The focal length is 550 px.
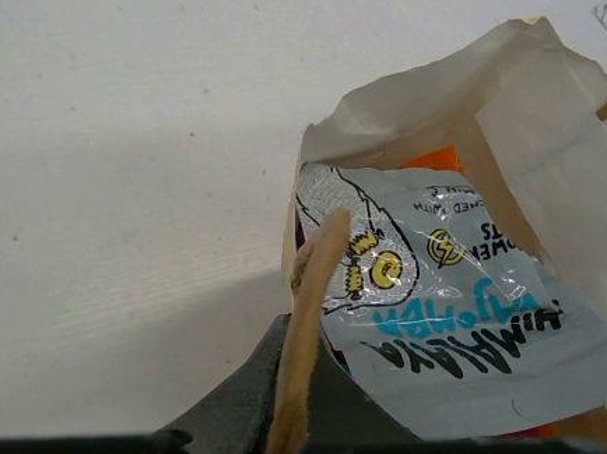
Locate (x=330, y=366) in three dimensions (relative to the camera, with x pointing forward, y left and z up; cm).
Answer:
(12.3, -0.6, -3.2)

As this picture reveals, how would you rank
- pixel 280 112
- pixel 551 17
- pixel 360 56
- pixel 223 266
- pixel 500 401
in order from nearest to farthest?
pixel 500 401 → pixel 223 266 → pixel 280 112 → pixel 360 56 → pixel 551 17

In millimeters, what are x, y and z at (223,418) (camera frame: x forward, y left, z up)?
(92, 13, -32)

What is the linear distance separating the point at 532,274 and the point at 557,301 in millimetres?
11

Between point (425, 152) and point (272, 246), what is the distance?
207 millimetres

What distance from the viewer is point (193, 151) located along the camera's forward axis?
14.85 inches

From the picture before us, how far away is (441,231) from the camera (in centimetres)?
17.2

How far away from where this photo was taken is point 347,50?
17.89 inches

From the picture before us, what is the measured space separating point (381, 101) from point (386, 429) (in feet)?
0.34

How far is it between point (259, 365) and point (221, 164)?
0.27m

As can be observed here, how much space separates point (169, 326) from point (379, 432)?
27.3 cm

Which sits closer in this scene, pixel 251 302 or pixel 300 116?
pixel 251 302

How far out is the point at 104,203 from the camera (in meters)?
0.34

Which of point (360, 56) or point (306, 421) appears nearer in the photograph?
point (306, 421)

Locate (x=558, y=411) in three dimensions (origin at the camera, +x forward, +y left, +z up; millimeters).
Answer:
(149, -72, -52)

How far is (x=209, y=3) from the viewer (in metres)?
0.41

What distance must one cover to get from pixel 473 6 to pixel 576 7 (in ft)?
0.53

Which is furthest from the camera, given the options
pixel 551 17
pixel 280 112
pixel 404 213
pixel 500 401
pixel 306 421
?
pixel 551 17

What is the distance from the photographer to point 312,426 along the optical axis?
0.294ft

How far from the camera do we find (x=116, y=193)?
350 mm

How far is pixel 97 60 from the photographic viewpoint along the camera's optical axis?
36.9 centimetres

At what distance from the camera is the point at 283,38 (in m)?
0.43

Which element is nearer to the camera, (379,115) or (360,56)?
(379,115)
